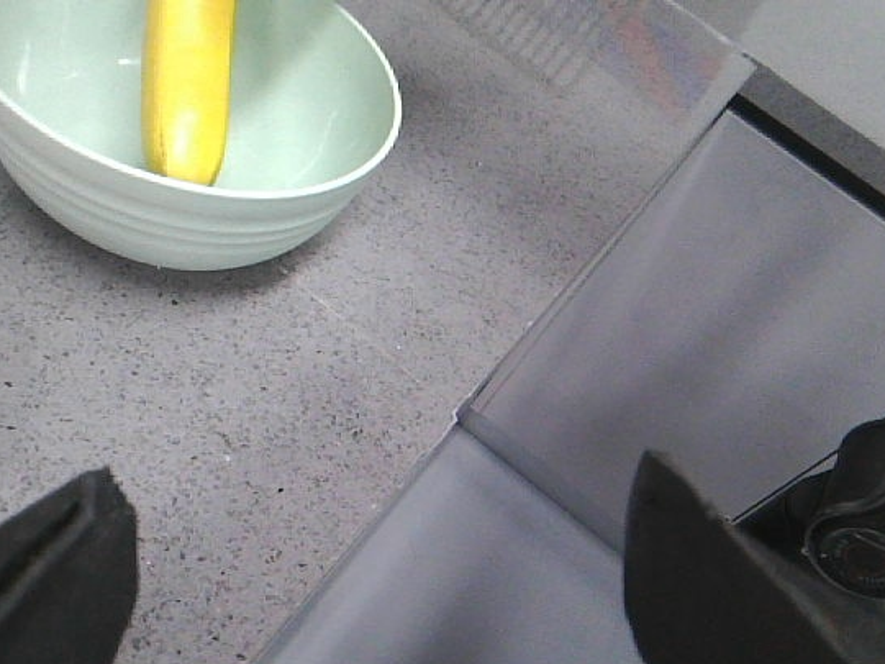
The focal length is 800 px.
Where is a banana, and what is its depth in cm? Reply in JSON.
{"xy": [186, 61], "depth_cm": 38.4}
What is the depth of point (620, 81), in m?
0.71
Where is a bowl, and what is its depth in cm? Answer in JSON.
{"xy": [51, 66], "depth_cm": 40.1}
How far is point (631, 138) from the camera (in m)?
0.66
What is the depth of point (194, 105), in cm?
38.4
